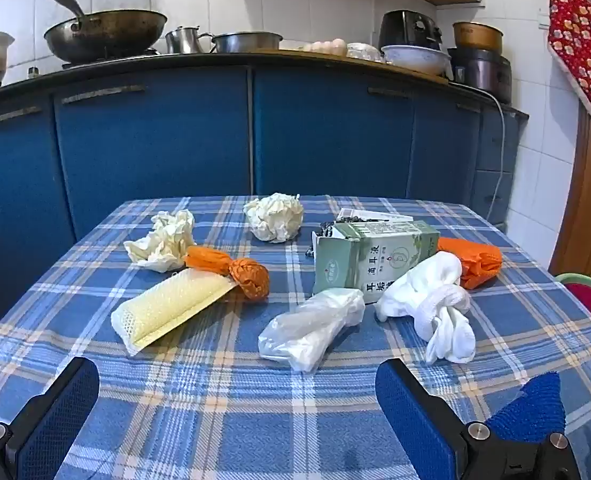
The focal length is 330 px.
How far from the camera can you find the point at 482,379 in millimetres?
172

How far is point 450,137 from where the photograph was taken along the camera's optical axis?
0.919 metres

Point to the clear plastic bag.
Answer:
(309, 330)

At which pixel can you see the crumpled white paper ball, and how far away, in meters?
(273, 216), 0.318 meters

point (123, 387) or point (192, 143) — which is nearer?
point (123, 387)

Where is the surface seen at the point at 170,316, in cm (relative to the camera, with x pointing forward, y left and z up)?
(19.4, 7.8, -4.8)

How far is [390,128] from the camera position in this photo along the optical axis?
79.4 centimetres

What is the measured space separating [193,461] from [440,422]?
0.113m

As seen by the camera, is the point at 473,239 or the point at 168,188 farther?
the point at 168,188

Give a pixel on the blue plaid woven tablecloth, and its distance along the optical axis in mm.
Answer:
(226, 434), 138 mm

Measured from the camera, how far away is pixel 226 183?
2.126ft

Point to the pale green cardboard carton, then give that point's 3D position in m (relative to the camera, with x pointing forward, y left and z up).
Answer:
(371, 260), at (0.235, -0.055, -0.014)

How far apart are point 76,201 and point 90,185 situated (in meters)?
0.041

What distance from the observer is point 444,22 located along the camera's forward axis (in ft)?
4.278

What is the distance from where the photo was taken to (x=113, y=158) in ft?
1.705

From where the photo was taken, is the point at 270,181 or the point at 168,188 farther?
the point at 270,181

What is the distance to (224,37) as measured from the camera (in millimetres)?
775

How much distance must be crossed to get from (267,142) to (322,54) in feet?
0.794

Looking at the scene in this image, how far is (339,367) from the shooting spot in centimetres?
18.7

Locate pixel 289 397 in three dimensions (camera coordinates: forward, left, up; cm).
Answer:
(16.3, 0.1, -8.4)

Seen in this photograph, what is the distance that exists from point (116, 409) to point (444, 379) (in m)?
0.191
